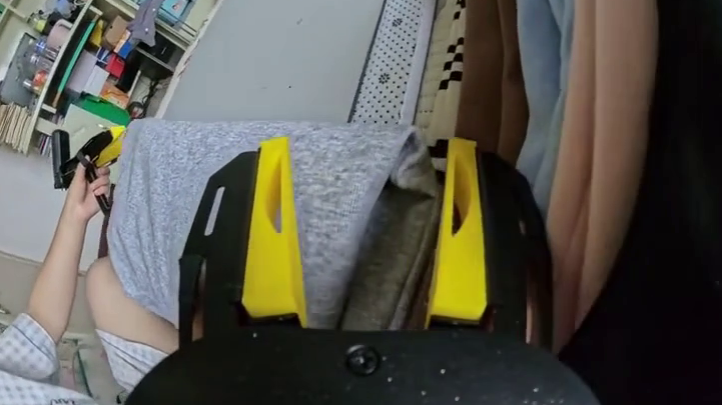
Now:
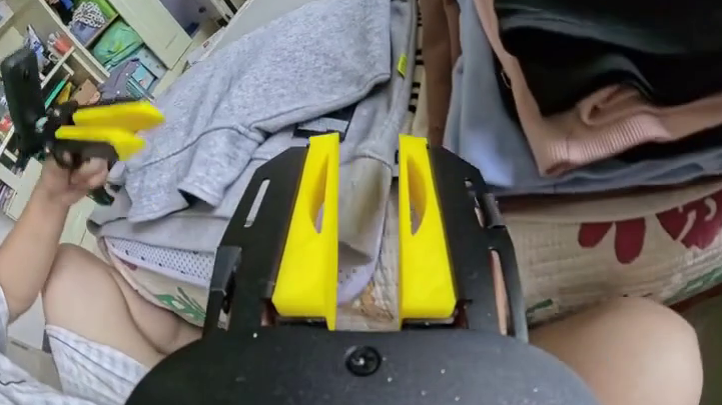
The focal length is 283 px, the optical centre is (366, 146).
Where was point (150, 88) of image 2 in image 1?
[184, 13]
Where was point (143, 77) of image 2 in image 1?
[176, 2]
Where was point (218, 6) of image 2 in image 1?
out of view
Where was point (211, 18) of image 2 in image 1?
out of view
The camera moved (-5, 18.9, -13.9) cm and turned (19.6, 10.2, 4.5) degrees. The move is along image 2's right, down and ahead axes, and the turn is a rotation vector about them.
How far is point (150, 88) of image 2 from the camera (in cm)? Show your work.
Match in image 1: (184, 13)
Lens distortion: too large to triangulate
Depth ~ 204.6 cm
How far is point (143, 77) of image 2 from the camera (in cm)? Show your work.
Match in image 1: (176, 2)
Lens distortion: too large to triangulate
Depth ~ 200.2 cm
